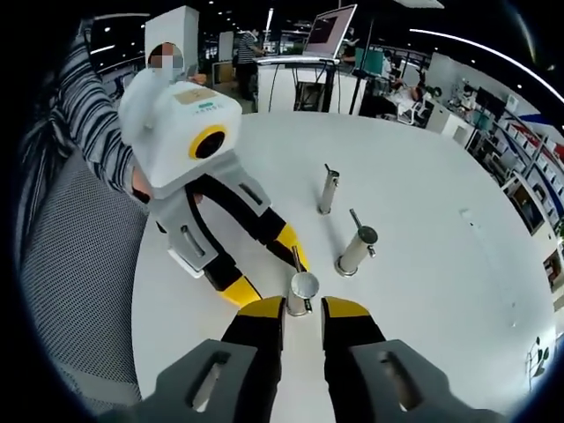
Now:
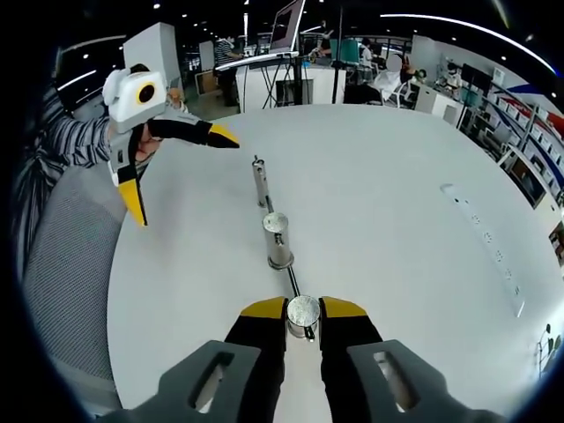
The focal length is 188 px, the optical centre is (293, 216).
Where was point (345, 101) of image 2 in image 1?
[361, 111]
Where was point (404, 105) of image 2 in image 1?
[417, 121]
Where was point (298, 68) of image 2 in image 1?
[331, 74]
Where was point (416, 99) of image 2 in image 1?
[429, 116]
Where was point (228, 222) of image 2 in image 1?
hidden
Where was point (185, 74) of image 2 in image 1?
[202, 62]
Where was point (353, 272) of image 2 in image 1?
[401, 279]
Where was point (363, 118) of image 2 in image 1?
[393, 136]
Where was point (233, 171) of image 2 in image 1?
[284, 171]
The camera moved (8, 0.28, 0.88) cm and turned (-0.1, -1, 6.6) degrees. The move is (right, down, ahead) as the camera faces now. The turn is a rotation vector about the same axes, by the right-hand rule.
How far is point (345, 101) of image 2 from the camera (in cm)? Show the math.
In image 1: (361, 111)
Lens distortion: too large to triangulate
Estimated depth ≈ 187.0 cm
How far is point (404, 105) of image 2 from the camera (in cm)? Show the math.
In image 1: (417, 121)
Lens distortion: too large to triangulate
Estimated depth ≈ 245.8 cm
